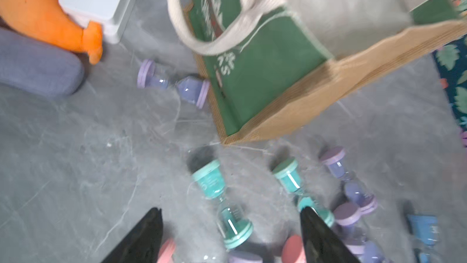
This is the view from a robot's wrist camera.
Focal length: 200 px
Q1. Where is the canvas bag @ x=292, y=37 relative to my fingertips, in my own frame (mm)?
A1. Right: 37 mm, up: 66 mm and forward: 70 mm

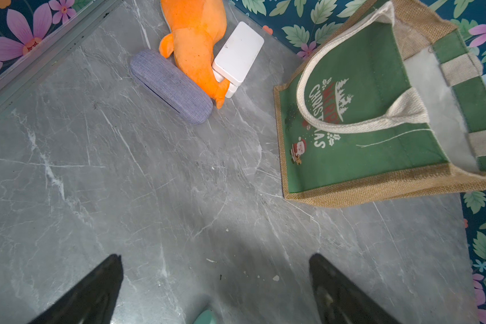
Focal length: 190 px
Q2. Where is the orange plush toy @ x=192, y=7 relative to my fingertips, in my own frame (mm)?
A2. Left: 45 mm, up: 152 mm and forward: 339 mm

